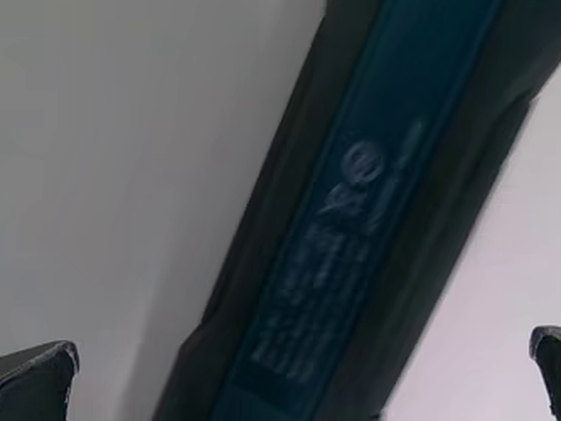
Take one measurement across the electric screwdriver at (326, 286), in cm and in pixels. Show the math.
Actual size ≈ 3.6 cm
Opposite edges: (231, 245), (421, 328)
Size in pixels = √((421 - 231)² + (328 - 245)²) = 207 px
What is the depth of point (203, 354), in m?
0.118
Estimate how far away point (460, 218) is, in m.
0.107
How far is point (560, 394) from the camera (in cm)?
9.7
